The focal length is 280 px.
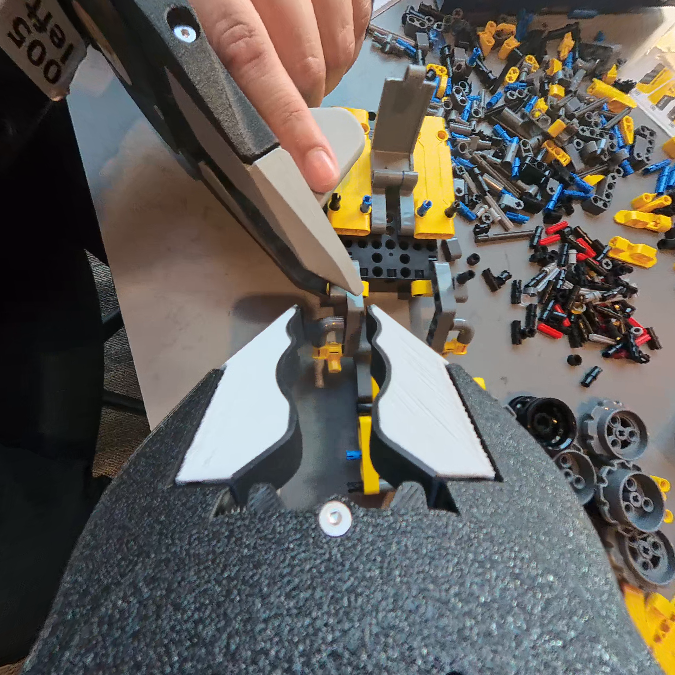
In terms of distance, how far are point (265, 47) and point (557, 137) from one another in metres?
0.215

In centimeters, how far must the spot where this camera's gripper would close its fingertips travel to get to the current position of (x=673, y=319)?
24.8

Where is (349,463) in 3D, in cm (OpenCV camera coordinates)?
(0.7, 7.3, 16.4)

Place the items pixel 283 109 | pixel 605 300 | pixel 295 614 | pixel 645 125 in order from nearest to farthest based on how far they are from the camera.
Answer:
pixel 295 614, pixel 283 109, pixel 605 300, pixel 645 125

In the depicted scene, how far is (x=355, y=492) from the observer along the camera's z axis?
156 mm

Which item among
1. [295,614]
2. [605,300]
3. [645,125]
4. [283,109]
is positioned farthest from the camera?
[645,125]

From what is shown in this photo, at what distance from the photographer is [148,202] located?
172 mm

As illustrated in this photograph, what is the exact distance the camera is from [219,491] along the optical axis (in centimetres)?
6.0

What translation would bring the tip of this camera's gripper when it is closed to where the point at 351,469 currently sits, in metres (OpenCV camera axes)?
(0.008, 0.090, 0.011)

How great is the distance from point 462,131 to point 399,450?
0.747ft

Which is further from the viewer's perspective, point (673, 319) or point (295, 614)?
point (673, 319)

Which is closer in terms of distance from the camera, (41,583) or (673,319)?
(673,319)

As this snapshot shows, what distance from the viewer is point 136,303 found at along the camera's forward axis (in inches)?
6.42

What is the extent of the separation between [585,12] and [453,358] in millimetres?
310

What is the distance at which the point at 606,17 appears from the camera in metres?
0.238

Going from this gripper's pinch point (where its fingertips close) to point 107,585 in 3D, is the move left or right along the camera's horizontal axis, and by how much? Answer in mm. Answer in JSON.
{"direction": "left", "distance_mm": 37}

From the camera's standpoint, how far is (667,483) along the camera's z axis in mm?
177

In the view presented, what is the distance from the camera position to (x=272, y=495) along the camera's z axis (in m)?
0.058

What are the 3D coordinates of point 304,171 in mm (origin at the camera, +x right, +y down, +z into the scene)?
(-13, -66, 112)

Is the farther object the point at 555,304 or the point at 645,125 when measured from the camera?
the point at 645,125

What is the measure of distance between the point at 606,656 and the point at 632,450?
20.1 centimetres

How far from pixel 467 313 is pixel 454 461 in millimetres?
141

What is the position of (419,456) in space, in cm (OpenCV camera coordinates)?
(1.9, 2.8, 6.7)

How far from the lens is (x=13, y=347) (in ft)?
0.803

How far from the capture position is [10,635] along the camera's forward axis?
229 millimetres

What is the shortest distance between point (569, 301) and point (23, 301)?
1.445ft

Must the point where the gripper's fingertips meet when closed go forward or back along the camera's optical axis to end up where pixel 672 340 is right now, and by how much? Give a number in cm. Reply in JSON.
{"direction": "forward", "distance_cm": 4.9}
